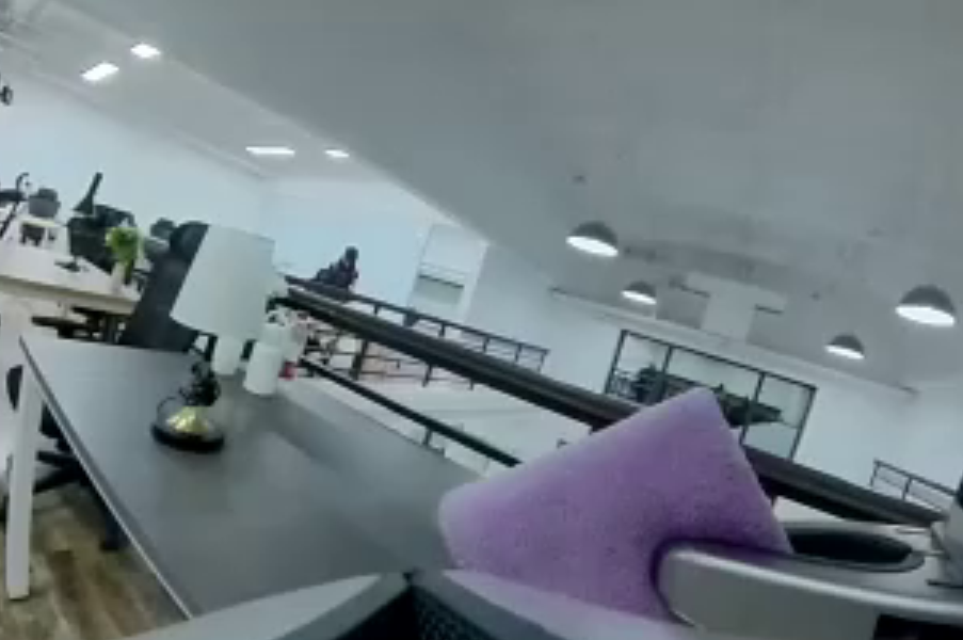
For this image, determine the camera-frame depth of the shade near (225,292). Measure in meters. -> Approximately 0.728 m.
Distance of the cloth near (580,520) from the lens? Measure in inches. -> Approximately 6.4 in.
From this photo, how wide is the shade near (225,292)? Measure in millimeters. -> Approximately 128 mm.
